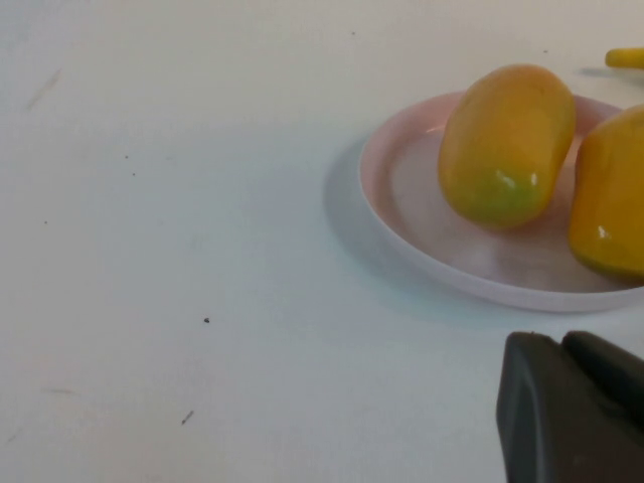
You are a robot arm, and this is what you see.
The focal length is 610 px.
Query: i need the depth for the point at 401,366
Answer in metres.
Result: 0.265 m
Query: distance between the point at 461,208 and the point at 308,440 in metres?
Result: 0.137 m
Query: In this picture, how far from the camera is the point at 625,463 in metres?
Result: 0.069 m
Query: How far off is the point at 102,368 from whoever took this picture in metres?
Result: 0.267 m
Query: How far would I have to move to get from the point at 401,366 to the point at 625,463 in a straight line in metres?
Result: 0.198 m
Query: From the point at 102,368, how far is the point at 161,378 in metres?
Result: 0.027 m
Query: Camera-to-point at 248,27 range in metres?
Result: 0.544 m
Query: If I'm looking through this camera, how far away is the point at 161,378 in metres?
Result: 0.263 m
